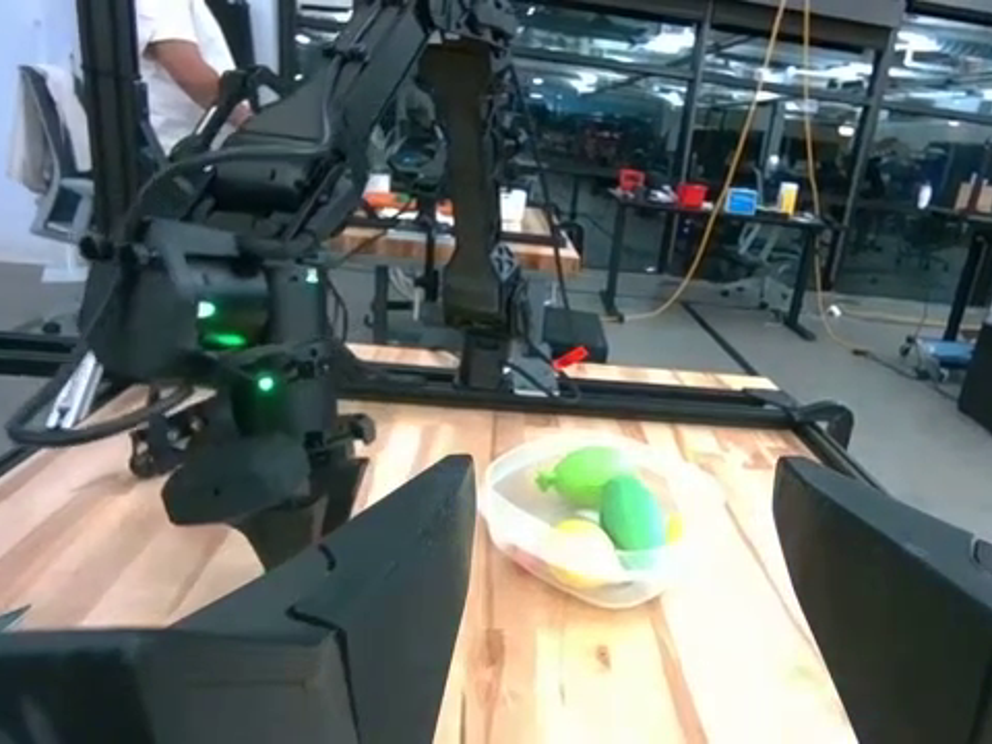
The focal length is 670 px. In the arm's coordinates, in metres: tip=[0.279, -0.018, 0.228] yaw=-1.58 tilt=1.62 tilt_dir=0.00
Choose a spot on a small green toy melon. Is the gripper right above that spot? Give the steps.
Small green toy melon: at (590, 466)
Spot straight below the gripper: below the image
Offset right in the image ≈ 0.019 m
Offset up in the image ≈ 0.387 m
Image right, in the arm's axes = (cos(yaw), sin(yaw)) = (cos(-1.58), sin(-1.58)) = (-0.009, -1.000)
Image up, in the arm's axes = (-sin(yaw), cos(yaw)) = (1.000, -0.009)
Move = offset right * image right + offset up * image up = 0.019 * (-0.009, -1.000) + 0.387 * (1.000, -0.009) = (0.387, -0.022) m
New position = tip + move = (0.279, -0.018) + (0.387, -0.022) = (0.666, -0.040) m
Distance to move = sqrt(0.387^2 + (-0.022)^2) = 0.388 m
Lined up (within 0.02 m)? 0.388 >= 0.02, so no
